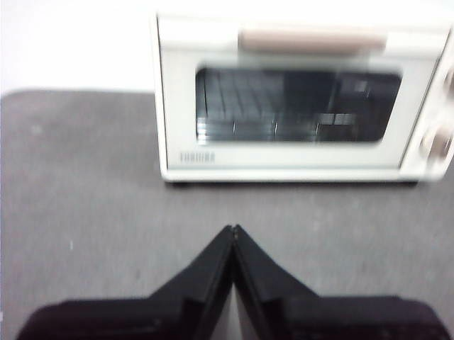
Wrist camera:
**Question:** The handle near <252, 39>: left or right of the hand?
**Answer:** From the hand's current position, the handle near <252, 39> is to the right.

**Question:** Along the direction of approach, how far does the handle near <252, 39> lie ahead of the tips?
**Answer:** Counting only the direction the gripper points, the handle near <252, 39> is ahead of the jaw tips by 22.6 cm.

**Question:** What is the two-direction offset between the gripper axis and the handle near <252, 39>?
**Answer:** In the tool frame, pointing the fingers straight at the handle near <252, 39> calls for a shift of 1.8 cm right and 8.1 cm up.

